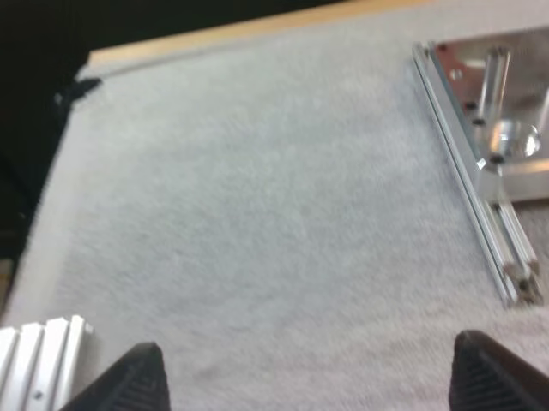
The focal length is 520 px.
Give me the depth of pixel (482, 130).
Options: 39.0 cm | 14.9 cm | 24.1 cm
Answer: 39.0 cm
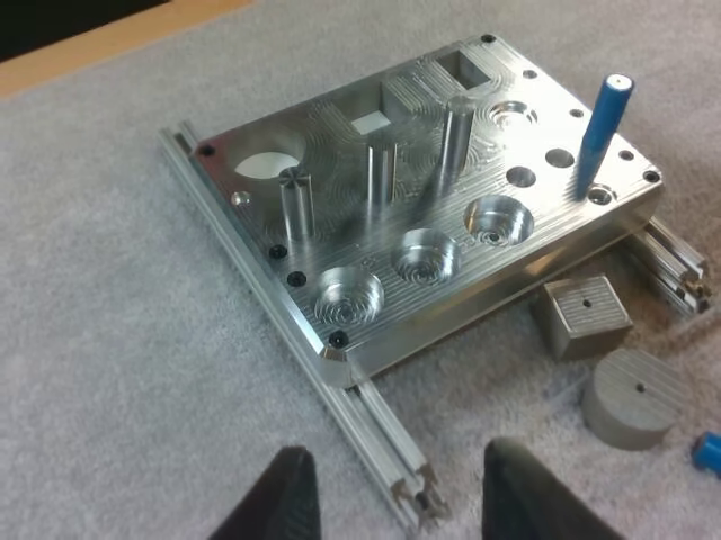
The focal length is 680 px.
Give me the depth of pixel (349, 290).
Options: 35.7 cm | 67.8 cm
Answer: 35.7 cm
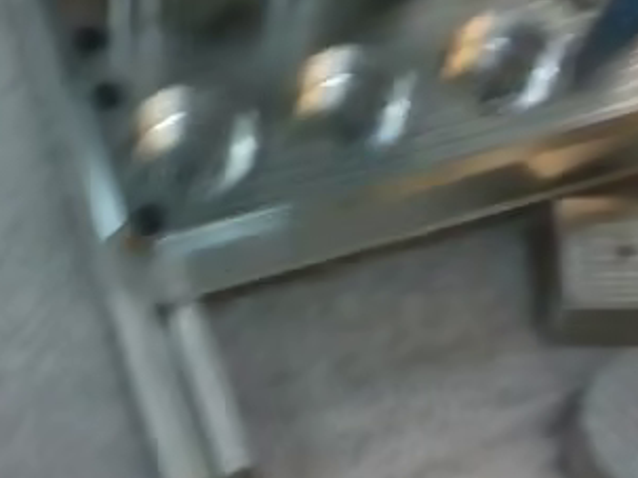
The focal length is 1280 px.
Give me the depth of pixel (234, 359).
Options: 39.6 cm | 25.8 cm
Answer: 39.6 cm
